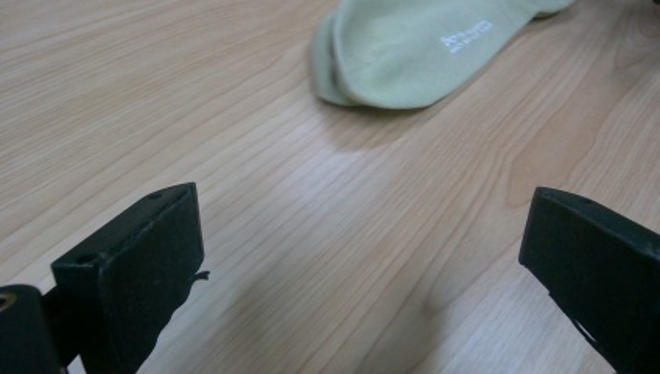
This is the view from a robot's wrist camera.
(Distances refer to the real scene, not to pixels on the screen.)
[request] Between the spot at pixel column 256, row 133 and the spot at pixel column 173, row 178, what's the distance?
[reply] 1.5 inches
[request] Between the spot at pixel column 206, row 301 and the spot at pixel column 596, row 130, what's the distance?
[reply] 7.6 inches
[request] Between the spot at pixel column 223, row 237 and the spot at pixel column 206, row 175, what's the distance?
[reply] 1.1 inches
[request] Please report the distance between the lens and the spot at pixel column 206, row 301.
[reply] 4.4 inches
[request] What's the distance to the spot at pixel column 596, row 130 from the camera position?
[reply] 6.5 inches
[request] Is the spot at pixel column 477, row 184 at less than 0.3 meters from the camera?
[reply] yes
